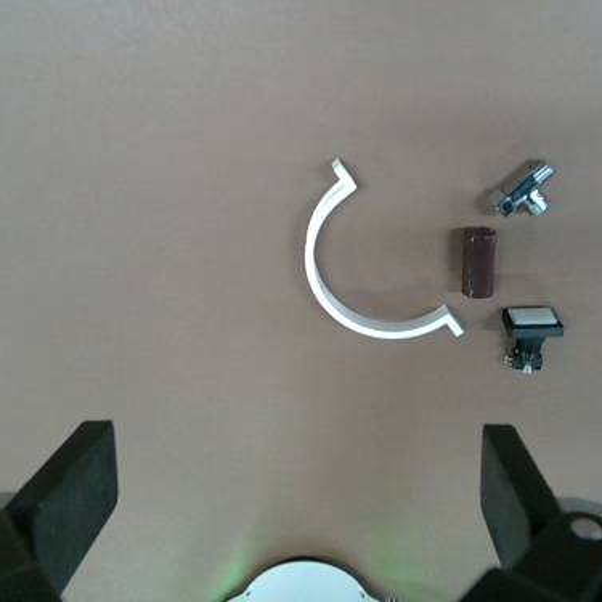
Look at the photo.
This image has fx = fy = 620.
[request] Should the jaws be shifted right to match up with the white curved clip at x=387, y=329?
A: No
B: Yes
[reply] B
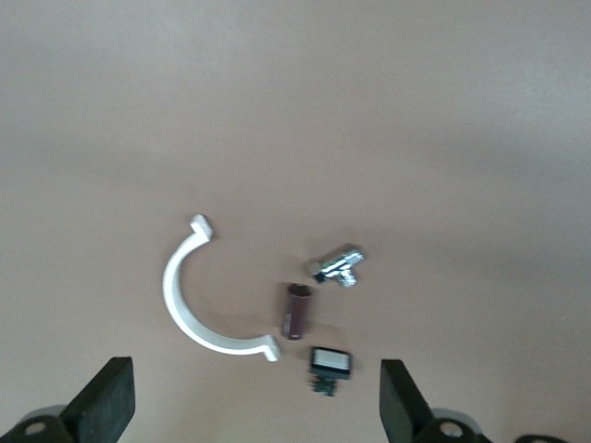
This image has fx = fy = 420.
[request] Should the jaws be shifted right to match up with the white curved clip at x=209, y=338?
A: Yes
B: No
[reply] B
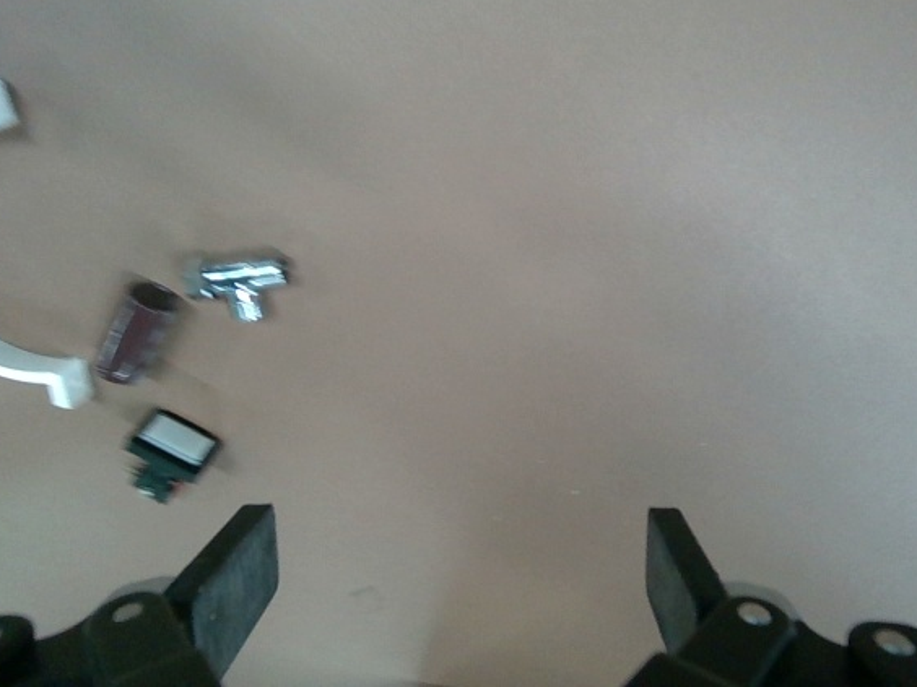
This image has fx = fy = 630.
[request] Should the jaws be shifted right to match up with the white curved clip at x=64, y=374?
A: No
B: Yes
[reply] A
